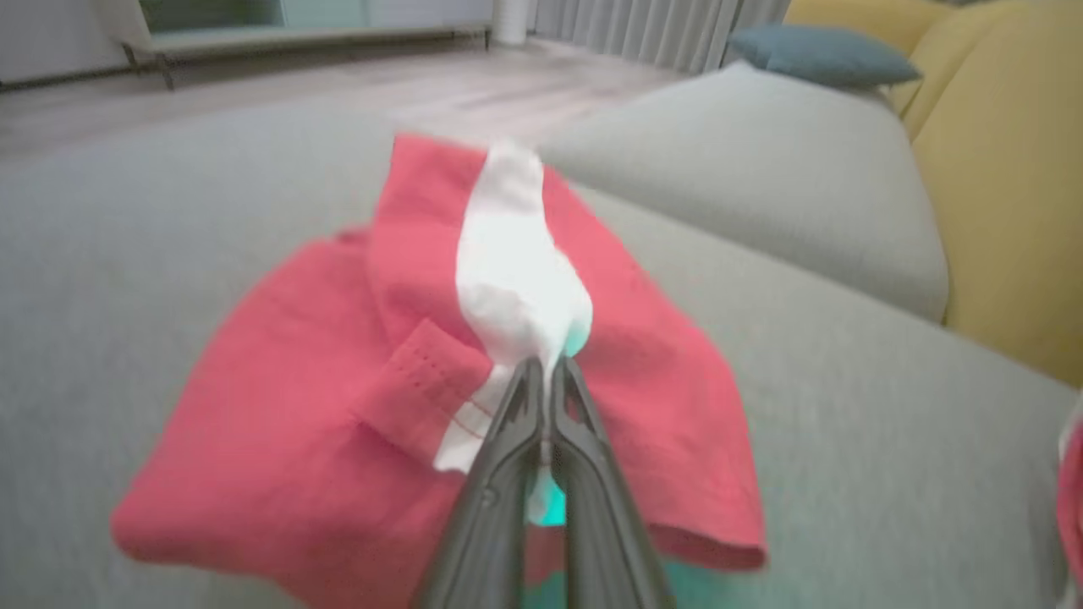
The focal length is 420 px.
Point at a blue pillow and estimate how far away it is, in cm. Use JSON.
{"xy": [829, 56], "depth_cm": 120.5}
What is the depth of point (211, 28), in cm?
158.5
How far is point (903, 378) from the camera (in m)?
0.226
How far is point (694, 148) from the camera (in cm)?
55.6
